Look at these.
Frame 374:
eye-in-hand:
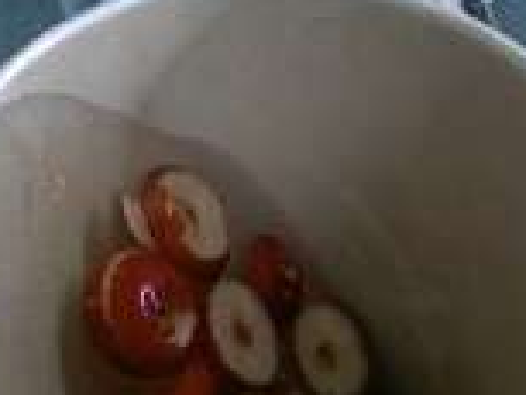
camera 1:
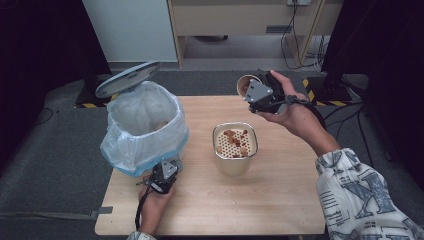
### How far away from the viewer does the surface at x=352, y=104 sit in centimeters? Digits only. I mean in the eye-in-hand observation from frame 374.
10.8

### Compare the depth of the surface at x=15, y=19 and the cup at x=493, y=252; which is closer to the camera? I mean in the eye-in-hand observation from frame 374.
cup at x=493, y=252

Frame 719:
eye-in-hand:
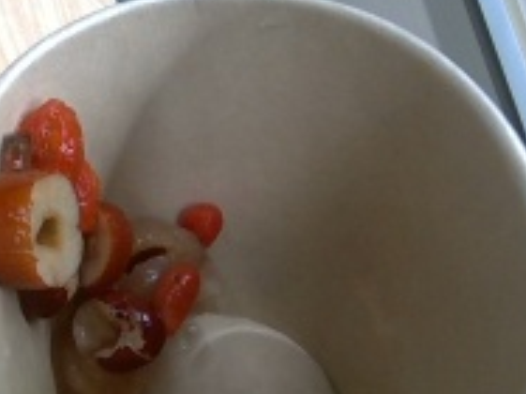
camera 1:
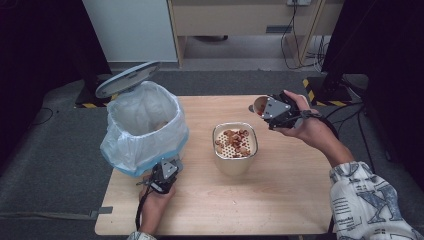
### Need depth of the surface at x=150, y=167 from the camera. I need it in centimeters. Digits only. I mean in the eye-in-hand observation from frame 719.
12.1

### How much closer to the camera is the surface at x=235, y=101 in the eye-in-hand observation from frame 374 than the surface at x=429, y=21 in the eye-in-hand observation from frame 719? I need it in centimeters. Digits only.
124.5

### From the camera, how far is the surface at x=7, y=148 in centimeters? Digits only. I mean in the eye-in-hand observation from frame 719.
7.9

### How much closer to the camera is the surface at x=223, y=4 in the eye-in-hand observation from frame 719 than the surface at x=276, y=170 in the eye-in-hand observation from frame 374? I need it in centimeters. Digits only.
2.4

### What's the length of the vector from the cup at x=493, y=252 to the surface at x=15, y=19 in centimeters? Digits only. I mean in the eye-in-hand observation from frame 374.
157.1

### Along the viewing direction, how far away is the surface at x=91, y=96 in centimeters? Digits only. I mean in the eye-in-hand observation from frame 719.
9.3

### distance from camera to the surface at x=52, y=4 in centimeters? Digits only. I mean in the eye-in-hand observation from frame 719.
40.3

